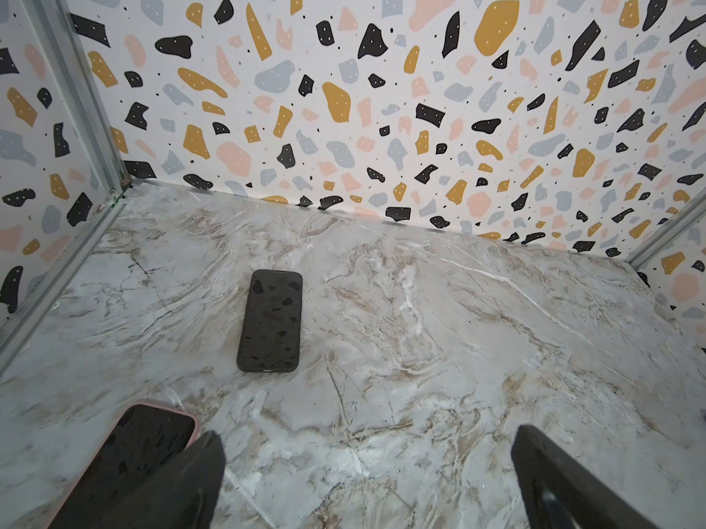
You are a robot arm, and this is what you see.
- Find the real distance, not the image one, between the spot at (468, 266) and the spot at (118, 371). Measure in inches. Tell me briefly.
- It's about 22.1in.
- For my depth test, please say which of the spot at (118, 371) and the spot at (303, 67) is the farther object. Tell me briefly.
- That's the spot at (303, 67).
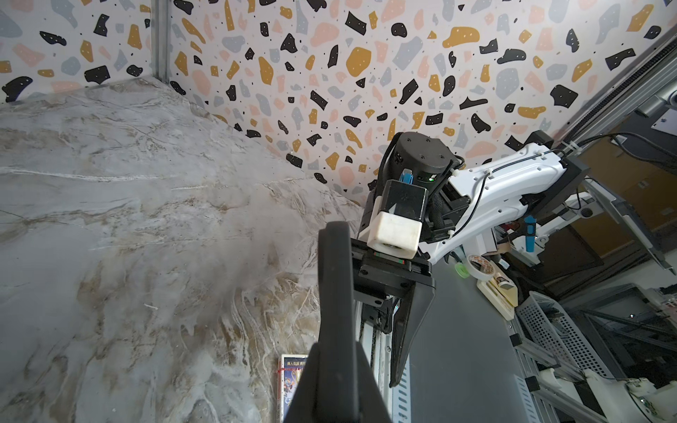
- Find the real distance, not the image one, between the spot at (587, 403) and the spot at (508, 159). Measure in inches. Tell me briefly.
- It's about 32.1in.
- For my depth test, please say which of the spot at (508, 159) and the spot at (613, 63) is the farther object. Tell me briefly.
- That's the spot at (613, 63).
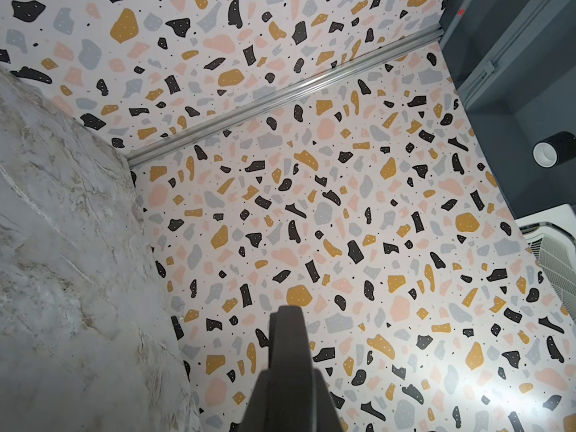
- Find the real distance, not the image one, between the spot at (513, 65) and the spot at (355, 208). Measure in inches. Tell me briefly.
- It's about 98.0in.
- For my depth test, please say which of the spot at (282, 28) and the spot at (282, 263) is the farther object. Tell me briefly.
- That's the spot at (282, 263).
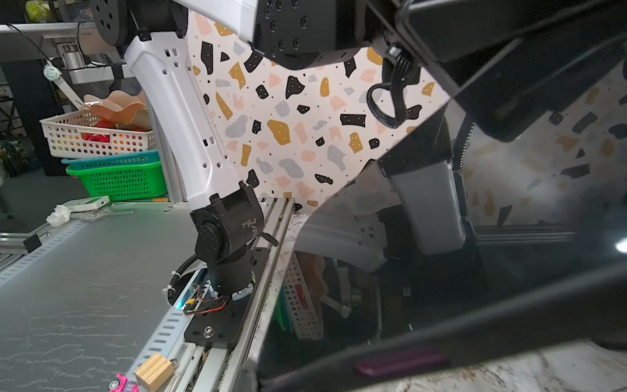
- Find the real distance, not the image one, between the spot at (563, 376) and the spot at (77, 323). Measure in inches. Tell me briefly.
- It's about 23.2in.
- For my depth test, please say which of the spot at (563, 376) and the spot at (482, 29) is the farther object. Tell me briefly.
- That's the spot at (563, 376).
